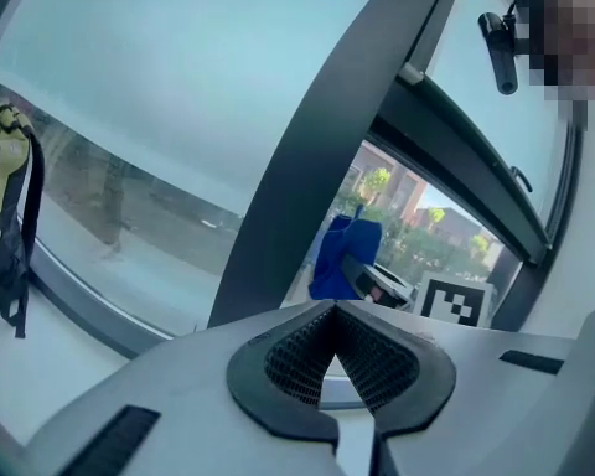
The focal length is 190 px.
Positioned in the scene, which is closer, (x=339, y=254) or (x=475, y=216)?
(x=339, y=254)

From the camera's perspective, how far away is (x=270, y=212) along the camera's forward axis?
7.89 inches

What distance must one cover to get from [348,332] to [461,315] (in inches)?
4.32

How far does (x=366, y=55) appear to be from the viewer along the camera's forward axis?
0.139 metres

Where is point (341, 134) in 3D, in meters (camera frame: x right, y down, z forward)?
(0.044, -0.109, 0.174)

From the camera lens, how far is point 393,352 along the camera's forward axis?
0.064 metres

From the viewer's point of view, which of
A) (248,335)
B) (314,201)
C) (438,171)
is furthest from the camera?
(438,171)

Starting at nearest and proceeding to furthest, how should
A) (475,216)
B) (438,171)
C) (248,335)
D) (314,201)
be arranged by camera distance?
(248,335)
(314,201)
(438,171)
(475,216)

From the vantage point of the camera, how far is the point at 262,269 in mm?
224

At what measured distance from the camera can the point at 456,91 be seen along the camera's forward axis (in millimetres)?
169

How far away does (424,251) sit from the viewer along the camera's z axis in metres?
0.430

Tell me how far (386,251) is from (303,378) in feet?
1.288

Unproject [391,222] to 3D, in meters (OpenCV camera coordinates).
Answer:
(0.207, -0.031, 0.382)

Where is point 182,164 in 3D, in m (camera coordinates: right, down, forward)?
(-0.188, -0.112, 0.271)

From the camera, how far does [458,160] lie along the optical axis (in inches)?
9.10

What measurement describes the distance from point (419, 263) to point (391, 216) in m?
0.186

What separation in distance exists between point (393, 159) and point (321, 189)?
22.3 centimetres

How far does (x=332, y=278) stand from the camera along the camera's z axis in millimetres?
256

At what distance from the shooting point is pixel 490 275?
1.724 ft

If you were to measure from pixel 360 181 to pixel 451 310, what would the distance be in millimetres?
273

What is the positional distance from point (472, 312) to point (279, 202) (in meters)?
0.209

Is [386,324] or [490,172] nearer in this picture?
[386,324]

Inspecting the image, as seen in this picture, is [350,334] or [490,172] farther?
[490,172]
